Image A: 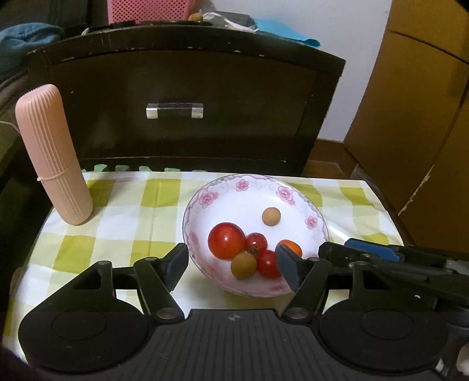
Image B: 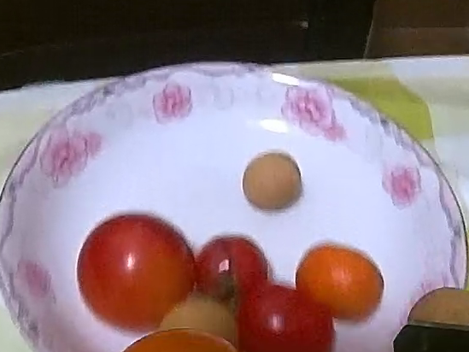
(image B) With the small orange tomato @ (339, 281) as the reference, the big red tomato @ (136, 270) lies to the left in the picture.
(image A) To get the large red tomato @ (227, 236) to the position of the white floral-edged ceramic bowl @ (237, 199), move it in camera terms 1 cm right, 4 cm up and 8 cm forward.
